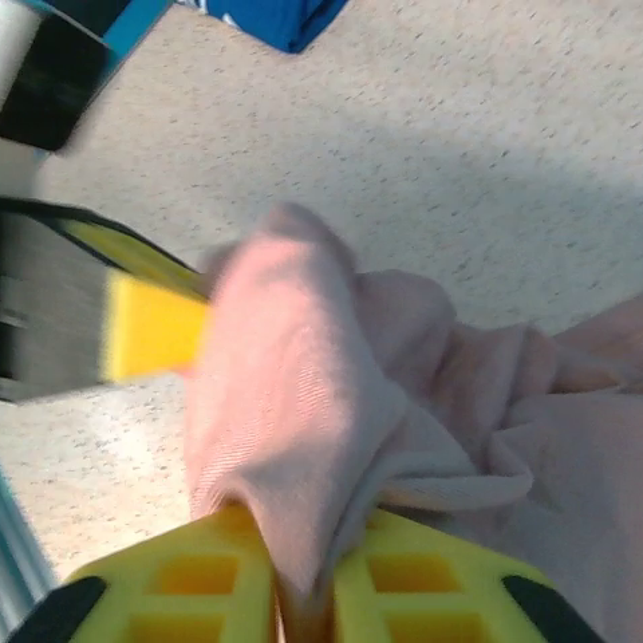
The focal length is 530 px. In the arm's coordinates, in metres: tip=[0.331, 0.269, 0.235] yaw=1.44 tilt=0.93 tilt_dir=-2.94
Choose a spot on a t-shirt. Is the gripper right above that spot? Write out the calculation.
T-shirt: pixel (291, 403)
Going straight down, the gripper lands at: (300, 521)
Offset right in the image ≈ 0.002 m
Offset up in the image ≈ 0.019 m
Image right, in the arm's axes = (cos(yaw), sin(yaw)) = (cos(1.44), sin(1.44)) = (0.130, 0.991)
Image up, in the arm's axes = (-sin(yaw), cos(yaw)) = (-0.991, 0.130)
Move = offset right * image right + offset up * image up = 0.002 * (0.130, 0.991) + 0.019 * (-0.991, 0.130) = (-0.019, 0.004) m
Goal = tip + move = (0.331, 0.269) + (-0.019, 0.004) = (0.312, 0.273) m
Length of the move = sqrt((-0.019)^2 + 0.004^2) = 0.019 m
Lined up (within 0.02 m)? 0.019 < 0.02, so yes
